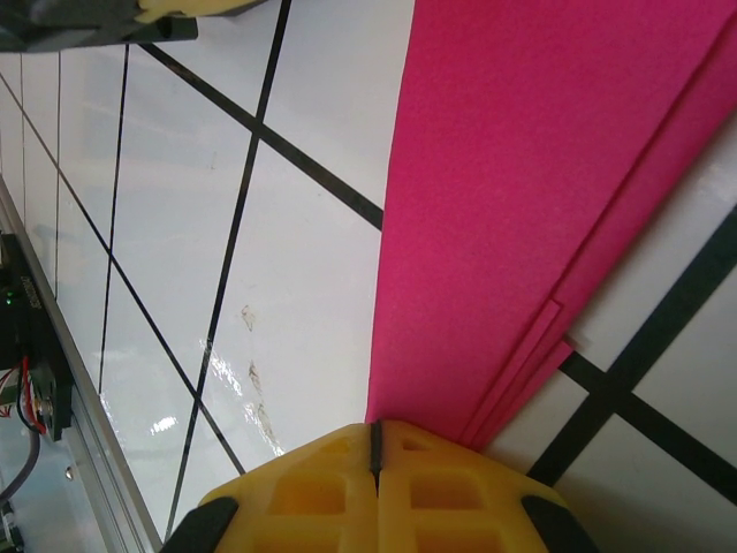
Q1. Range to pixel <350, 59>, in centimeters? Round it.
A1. 9cm

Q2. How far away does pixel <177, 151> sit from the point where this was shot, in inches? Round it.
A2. 6in

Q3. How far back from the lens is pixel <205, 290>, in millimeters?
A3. 150mm

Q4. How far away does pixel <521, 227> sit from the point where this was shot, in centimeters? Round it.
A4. 6cm

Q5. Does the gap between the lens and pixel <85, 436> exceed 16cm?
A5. yes

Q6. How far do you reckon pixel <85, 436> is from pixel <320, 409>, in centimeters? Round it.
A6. 26cm

